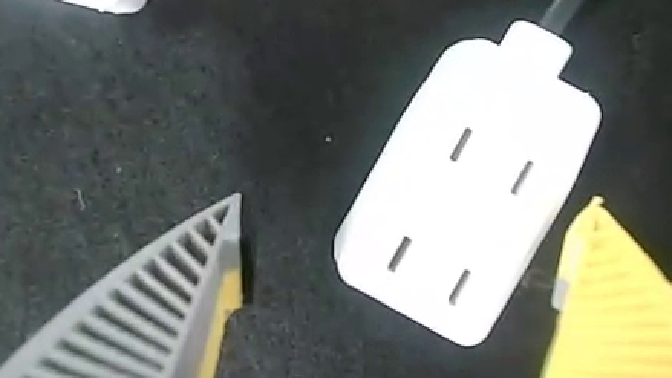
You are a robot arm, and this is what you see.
The white outlet socket has a depth from the camera of 117 millimeters.
To fit around the white outlet socket, the fingers should spread 31 millimeters.
A straight line from the white outlet socket near (x=470, y=195) to the black desk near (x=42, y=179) would be 87 millimeters long.
Measured end to end, the white outlet socket is approximately 55 millimeters.
The range from the camera to the black desk is 146 millimeters.
